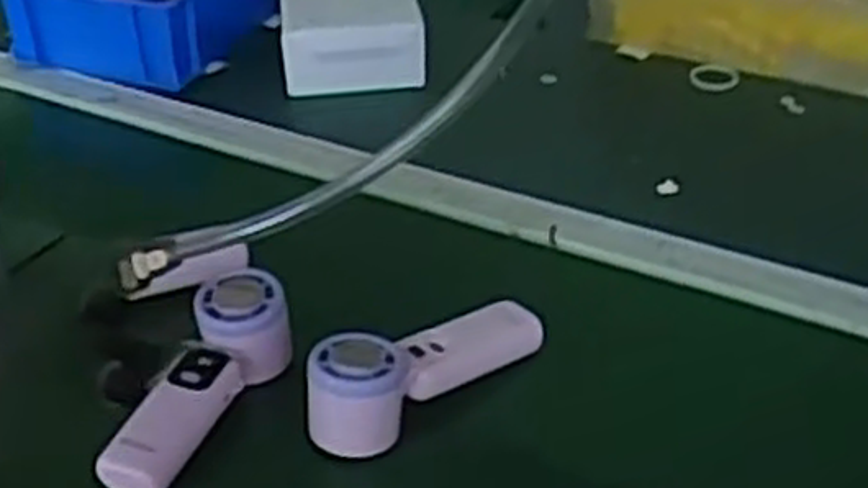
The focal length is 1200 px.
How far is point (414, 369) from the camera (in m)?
0.715
